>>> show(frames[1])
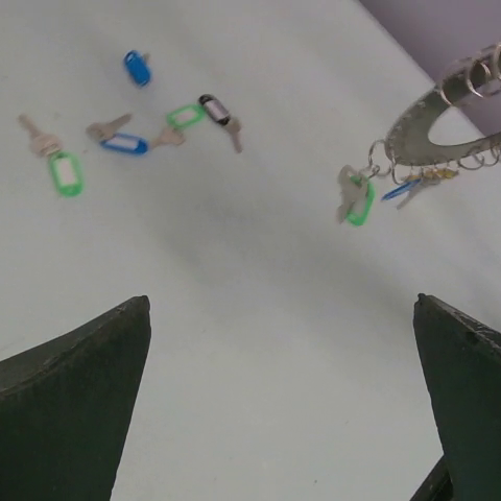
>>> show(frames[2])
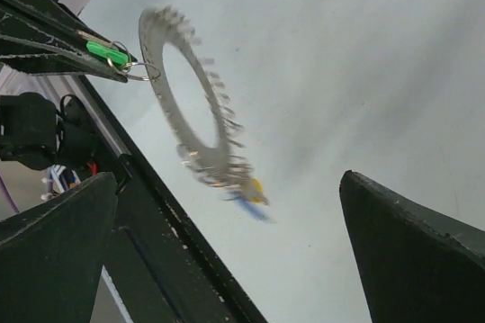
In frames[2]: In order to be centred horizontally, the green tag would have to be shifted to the right.
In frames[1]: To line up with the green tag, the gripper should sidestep left.
